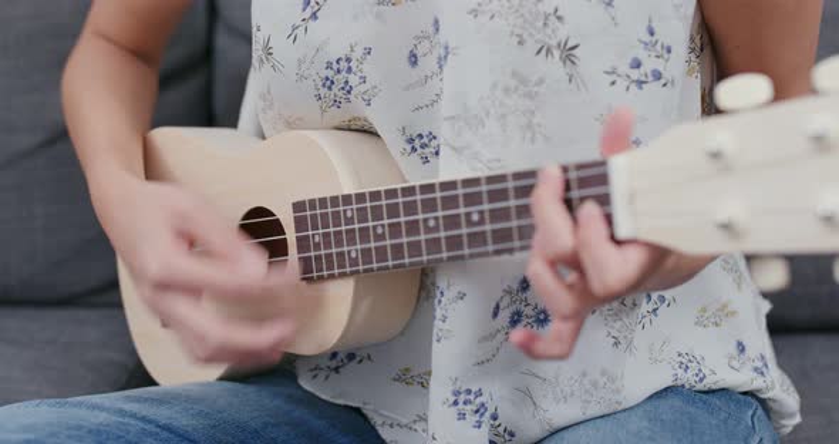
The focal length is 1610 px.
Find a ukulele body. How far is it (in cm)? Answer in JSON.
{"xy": [275, 191], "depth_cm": 88.9}
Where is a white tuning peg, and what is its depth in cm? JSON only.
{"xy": [744, 91], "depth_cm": 65.3}
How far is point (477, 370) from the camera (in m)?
0.822
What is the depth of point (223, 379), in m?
0.959
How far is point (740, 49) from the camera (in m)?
0.822
